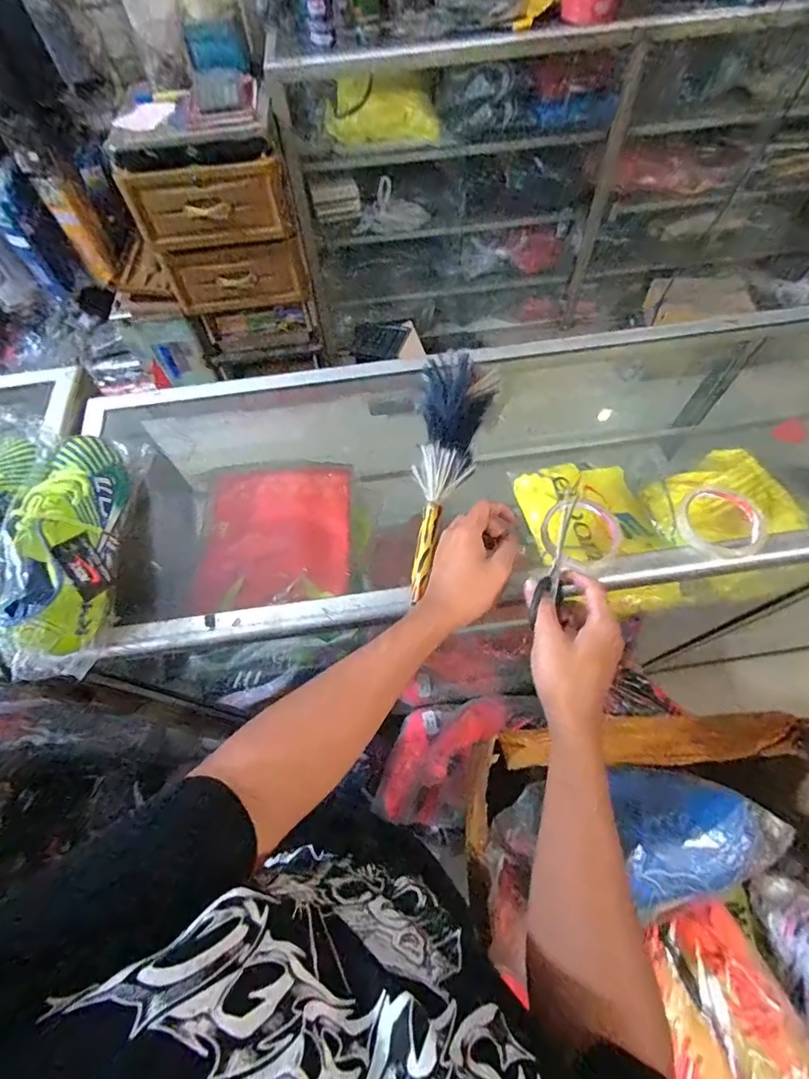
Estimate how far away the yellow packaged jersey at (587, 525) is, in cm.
77.8
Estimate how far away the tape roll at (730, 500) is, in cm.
54.8
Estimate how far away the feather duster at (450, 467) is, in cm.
56.4
